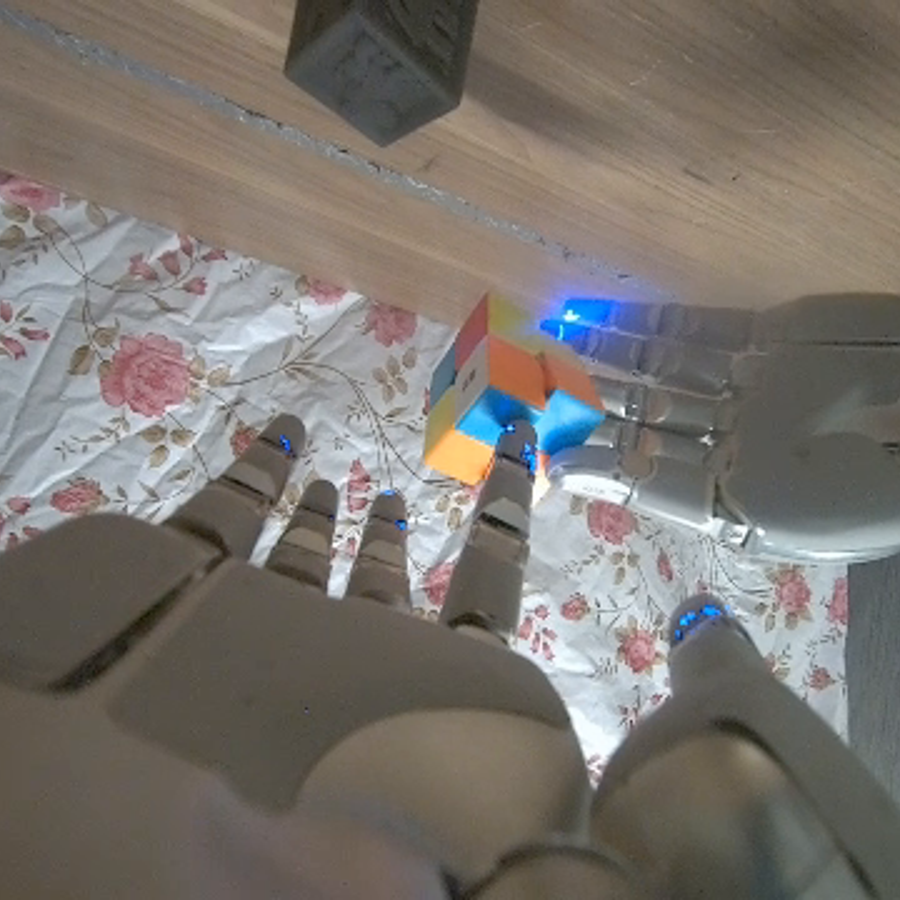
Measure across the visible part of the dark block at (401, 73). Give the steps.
True size ≈ 7.2 cm
Endpoints: (286, 73), (466, 73)
Apparent size = 466 - 286 = 180 px
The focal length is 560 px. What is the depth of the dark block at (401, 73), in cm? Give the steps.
Depth = focal length * true size / apparent size = 560 * 7.2 / 180 = 22.4 cm
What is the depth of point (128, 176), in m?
0.471
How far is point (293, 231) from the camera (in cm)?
51.0
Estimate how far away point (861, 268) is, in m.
0.388
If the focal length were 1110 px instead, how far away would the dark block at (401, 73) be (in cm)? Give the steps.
Depth = focal length * true size / apparent size = 1110 * 7.2 / 180 = 44.4 cm
